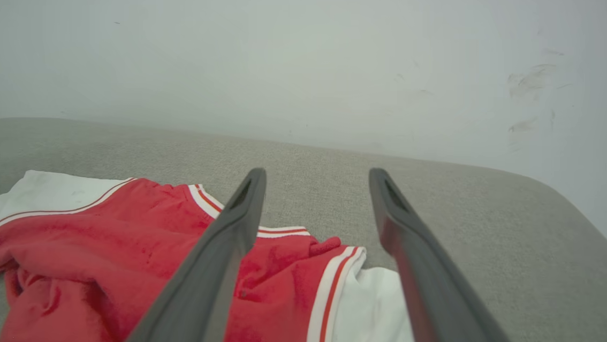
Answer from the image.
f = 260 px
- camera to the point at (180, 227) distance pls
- 25.8 centimeters
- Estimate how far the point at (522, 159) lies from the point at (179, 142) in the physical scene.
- 67.8 centimeters
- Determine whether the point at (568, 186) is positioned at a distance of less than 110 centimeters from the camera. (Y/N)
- Y
